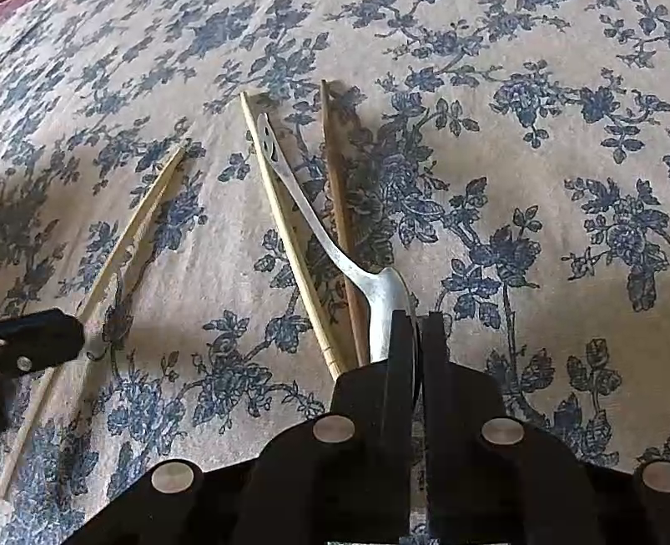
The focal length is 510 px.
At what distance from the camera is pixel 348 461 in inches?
3.14

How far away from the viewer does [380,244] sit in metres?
0.194

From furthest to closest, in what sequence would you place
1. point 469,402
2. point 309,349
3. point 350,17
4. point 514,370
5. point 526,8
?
point 350,17 → point 526,8 → point 309,349 → point 514,370 → point 469,402

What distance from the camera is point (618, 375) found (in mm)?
140

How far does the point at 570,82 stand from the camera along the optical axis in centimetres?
21.2

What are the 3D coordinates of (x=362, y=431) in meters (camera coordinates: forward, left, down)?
(0.084, -0.004, 0.027)

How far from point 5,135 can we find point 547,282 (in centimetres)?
41.4

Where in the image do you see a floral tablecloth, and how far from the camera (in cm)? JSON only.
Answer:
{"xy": [586, 157], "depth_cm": 18.8}

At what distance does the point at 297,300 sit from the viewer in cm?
19.0

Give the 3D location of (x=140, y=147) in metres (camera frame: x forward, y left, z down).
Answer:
(0.278, 0.115, -0.068)

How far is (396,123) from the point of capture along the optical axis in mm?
228

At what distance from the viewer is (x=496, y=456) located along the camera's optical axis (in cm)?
7.5

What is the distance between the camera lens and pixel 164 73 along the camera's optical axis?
321mm

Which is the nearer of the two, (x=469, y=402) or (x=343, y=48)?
(x=469, y=402)

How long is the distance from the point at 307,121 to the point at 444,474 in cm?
20.3

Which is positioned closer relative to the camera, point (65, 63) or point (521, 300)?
point (521, 300)

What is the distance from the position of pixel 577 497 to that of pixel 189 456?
0.139 meters

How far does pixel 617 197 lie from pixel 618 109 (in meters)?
0.054
